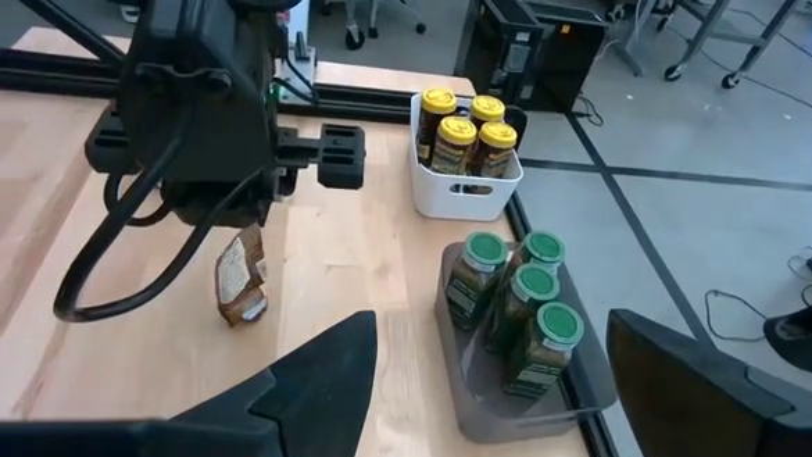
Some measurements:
**Looking down the gripper's axis, how far ahead of the tips is the green-lidded jar at 547,342 in centimetres?**
Roughly 24.5 centimeters.

**Q: in the gripper's own frame, how should the end effector translate to align with the green-lidded jar at 547,342 in centimetres?**
Right: 7.8 centimeters / down: 15.6 centimeters.

